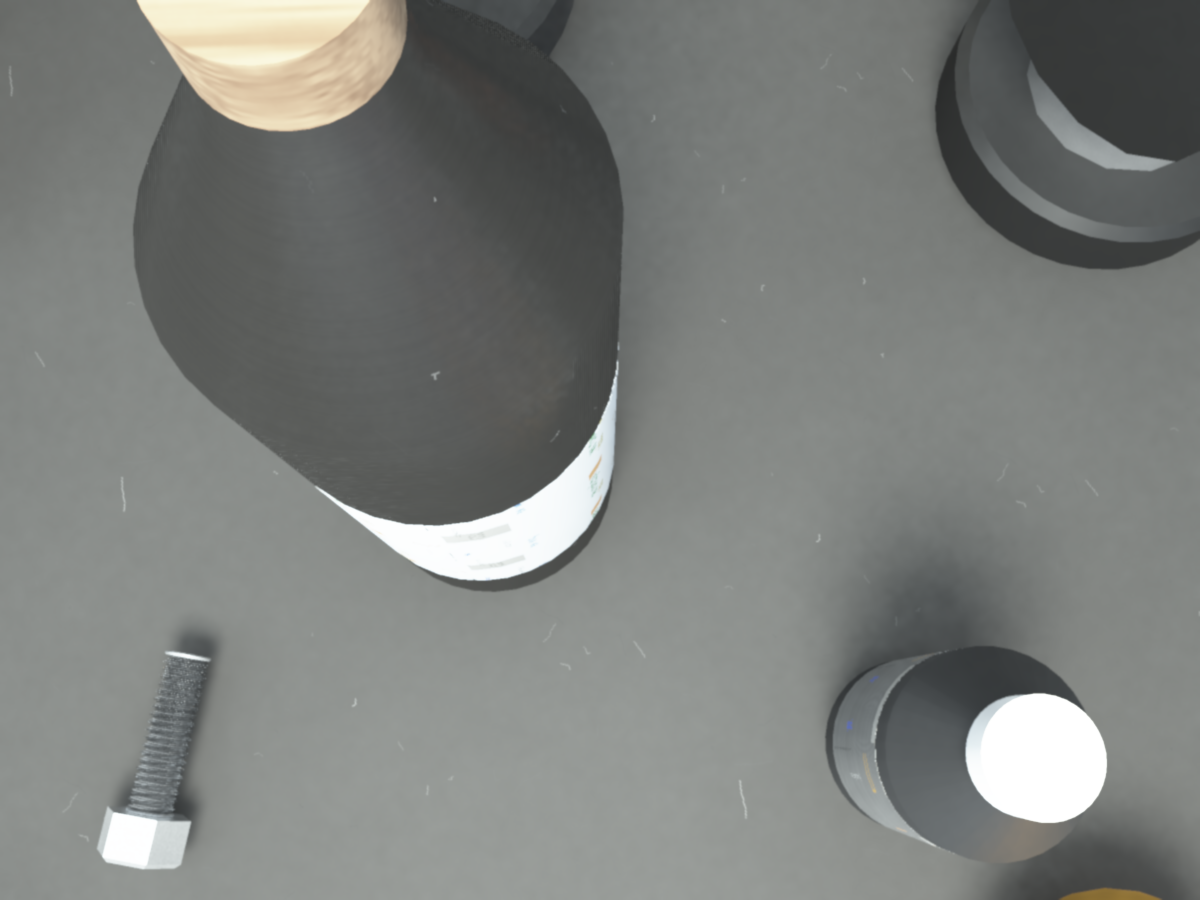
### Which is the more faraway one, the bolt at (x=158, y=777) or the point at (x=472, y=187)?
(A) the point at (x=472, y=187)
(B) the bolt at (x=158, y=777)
B

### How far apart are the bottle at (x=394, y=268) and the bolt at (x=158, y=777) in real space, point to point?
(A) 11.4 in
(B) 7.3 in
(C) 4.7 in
A

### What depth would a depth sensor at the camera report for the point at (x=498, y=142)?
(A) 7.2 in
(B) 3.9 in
A

